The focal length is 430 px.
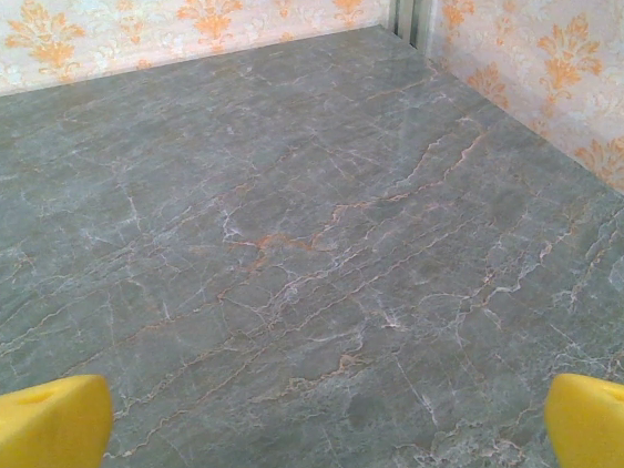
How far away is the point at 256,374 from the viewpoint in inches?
7.18

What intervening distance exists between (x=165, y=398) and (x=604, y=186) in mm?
268

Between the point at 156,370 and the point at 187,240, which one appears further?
the point at 187,240

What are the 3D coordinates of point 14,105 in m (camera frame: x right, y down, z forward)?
(-0.246, -0.106, 0.364)

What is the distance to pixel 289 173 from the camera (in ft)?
0.917

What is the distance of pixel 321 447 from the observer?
6.31 inches

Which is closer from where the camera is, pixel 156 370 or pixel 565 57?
pixel 156 370

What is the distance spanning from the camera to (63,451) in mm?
80

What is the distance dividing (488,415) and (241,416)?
96mm

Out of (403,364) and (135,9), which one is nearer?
(403,364)

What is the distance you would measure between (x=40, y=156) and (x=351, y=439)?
0.285 meters

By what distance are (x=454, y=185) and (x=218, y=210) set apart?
0.144m

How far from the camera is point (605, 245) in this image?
0.729ft

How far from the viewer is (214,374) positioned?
0.184m

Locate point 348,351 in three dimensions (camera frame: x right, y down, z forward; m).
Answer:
(0.016, 0.051, 0.188)

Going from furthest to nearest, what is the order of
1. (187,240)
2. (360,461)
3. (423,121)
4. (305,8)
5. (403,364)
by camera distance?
(305,8) > (423,121) > (187,240) > (403,364) > (360,461)

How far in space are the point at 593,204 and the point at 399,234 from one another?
0.118 metres

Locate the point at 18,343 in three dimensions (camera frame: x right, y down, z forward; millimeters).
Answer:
(-133, 49, 199)

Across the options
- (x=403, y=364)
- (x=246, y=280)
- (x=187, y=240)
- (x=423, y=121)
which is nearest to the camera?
(x=403, y=364)

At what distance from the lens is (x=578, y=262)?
215 mm

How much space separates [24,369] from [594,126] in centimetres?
38.2

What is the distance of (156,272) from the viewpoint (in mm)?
226

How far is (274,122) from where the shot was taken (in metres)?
0.326
